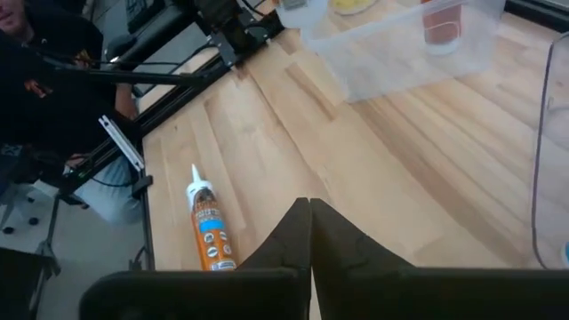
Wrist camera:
(1) How far back from the lens is the surface at (238, 97), in cm? Roughly is fine. Leave out the unit.
Solution: 65
(2) Tell me how far into the scene the surface at (484, 132) sits, measured from the camera. [cm] Roughly is fine. Leave out the unit.
Solution: 37
(3) Between the surface at (512, 139) and the surface at (84, 220), what's the distance, in cm? Roughly is fine. Leave out the unit.
Solution: 266
(4) Estimate how far from the lens the surface at (84, 220) is. [cm] Roughly is fine. Leave out the unit.
Solution: 223
(5) The surface at (178, 212) vs the surface at (512, 139): is the first one farther from the camera? Reply YES or NO.
Solution: YES
(6) How far into the scene is the surface at (156, 17), counting from the camera, in cm? Roughly is fine. Leave out the unit.
Solution: 96
